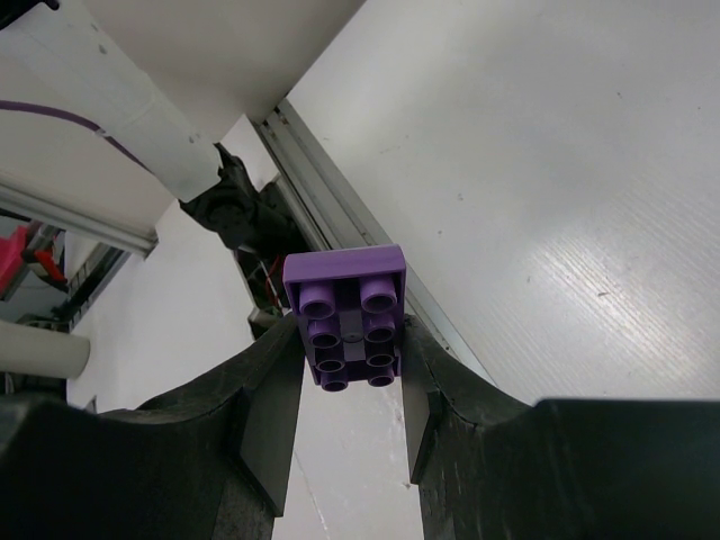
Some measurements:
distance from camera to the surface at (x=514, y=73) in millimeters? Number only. 449
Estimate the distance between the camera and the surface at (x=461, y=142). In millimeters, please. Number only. 462
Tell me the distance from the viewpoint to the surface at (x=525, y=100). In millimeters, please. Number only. 431
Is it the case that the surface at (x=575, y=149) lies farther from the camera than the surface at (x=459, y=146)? No.
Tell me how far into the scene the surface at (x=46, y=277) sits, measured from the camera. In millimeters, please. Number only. 950
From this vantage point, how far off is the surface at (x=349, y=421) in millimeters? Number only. 428
